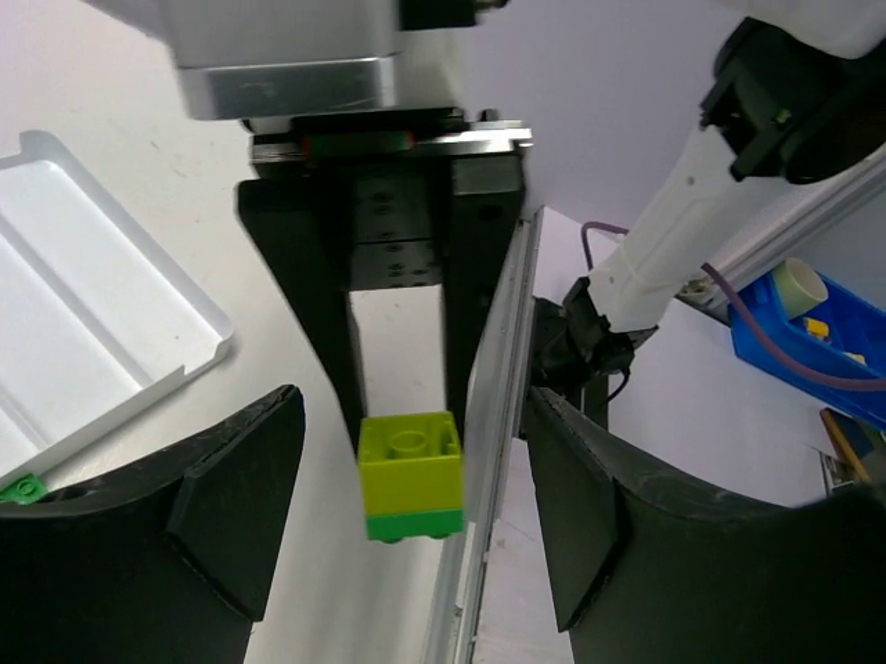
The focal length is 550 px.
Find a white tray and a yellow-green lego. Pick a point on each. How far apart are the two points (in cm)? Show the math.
White tray: at (108, 328), depth ≈ 44.5 cm
Yellow-green lego: at (410, 453), depth ≈ 17.4 cm
Difference in the image plane ≈ 26.4 cm
Depth difference = 44.5 - 17.4 = 27.1 cm
Straight-line distance = √(difference in the image plane² + depth difference²) = √(26.4² + 27.1²) = 37.8 cm
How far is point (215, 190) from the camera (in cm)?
57.0
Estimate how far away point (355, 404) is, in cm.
19.9
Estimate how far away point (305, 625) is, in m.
0.396
